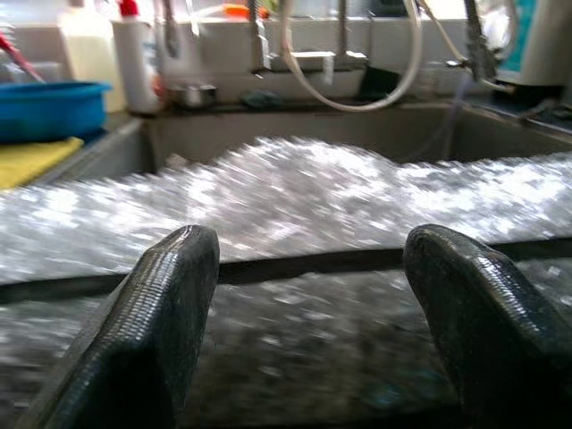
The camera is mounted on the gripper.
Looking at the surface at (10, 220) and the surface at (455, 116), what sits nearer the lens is the surface at (10, 220).
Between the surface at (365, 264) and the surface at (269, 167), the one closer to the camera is the surface at (365, 264).
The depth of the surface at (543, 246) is 154mm.
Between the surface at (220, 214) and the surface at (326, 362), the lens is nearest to the surface at (326, 362).
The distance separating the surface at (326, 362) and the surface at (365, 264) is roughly 43mm.
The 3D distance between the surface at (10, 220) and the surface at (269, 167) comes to 124mm.
